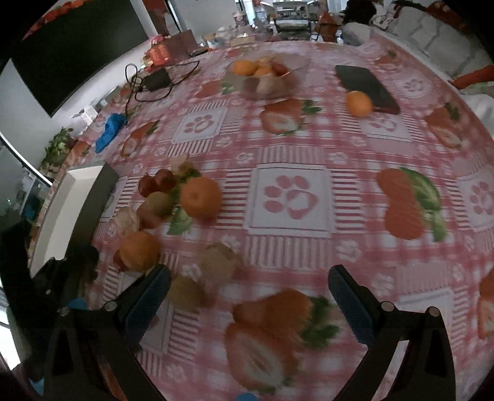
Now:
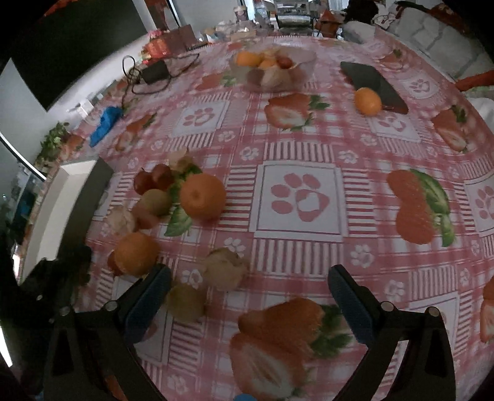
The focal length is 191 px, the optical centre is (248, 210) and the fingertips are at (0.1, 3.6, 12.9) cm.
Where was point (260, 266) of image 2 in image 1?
[253, 260]
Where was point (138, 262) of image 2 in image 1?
[140, 260]
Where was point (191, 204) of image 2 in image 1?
[191, 204]
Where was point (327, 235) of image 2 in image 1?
[316, 231]
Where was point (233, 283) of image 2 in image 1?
[229, 276]
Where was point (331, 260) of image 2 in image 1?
[319, 255]
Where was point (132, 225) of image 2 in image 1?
[137, 226]
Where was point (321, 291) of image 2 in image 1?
[310, 283]
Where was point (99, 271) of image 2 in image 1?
[106, 268]
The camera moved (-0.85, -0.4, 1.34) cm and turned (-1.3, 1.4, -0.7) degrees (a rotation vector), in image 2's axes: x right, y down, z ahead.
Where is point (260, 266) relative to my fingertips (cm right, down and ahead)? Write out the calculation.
Same point in image 1: (253, 260)
Lens distortion: small
Without the rotation = (253, 260) rotated by (1.3, -1.4, 0.7) degrees = (248, 255)
Parallax in x = 248 - 260 = -12 px
Pixels from centre = 248 - 248 = 0 px
Depth = (focal length * move right - pixels from centre * move ahead) / parallax = (191 * (-0.85) - 0 * 1.34) / (-12) = (-162.35 - 0) / (-12) = -162.35 / (-12) = 13.5 cm
Right of the camera: about 0.9 cm
Down from the camera: about 4.1 cm
Offset = (right, down, depth) - fingertips = (0.9, 4.1, 13.5) - (0.1, 3.6, 12.9) = (0.8, 0.5, 0.6) cm
Is that point where the fingertips would close? yes
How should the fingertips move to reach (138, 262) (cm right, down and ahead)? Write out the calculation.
Same point in image 1: (140, 260)
Lens distortion: too large to triangulate
Depth: about 12.3 cm
Right of the camera: about -8.3 cm
Down from the camera: about 3.9 cm
Offset = (right, down, depth) - fingertips = (-8.3, 3.9, 12.3) - (0.1, 3.6, 12.9) = (-8.4, 0.3, -0.6) cm
Is that point where the fingertips would close? no
